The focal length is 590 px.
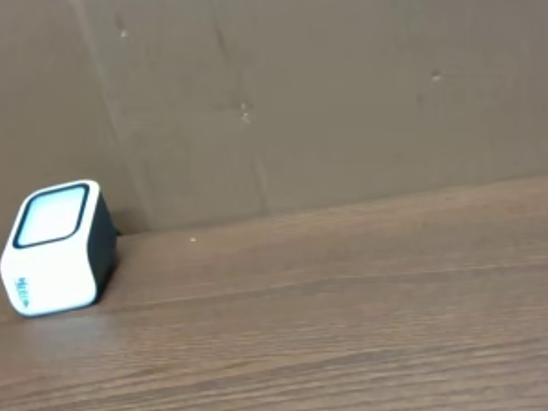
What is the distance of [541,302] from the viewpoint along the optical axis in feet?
1.326

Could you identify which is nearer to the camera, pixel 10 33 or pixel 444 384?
pixel 444 384

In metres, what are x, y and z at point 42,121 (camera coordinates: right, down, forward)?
(-0.262, -0.095, 0.672)

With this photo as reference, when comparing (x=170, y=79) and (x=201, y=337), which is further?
(x=170, y=79)

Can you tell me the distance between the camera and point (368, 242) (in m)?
0.546

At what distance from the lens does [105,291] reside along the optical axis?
1.902 feet

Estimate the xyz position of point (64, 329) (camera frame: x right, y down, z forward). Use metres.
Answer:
(-0.190, 0.113, 0.528)

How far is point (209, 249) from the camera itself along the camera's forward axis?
2.009 ft

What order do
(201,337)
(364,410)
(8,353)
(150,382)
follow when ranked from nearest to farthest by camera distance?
1. (364,410)
2. (150,382)
3. (201,337)
4. (8,353)

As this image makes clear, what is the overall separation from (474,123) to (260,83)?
0.213 meters

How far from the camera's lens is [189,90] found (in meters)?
0.621

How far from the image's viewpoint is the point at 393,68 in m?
0.572

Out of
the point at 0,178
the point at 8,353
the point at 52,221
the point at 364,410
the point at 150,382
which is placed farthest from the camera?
the point at 0,178

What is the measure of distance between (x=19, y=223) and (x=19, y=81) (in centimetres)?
17.0

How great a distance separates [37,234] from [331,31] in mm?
343

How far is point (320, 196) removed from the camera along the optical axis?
64.4 cm

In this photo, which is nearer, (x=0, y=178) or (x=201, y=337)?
(x=201, y=337)

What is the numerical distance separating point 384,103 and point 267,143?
12.7cm

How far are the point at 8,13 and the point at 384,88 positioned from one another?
1.302 ft

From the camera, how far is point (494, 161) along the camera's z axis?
1.942 ft

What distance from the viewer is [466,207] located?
1.839 ft

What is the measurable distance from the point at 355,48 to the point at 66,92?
1.030 ft

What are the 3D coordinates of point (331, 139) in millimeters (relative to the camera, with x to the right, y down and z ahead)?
(59, -67, 614)
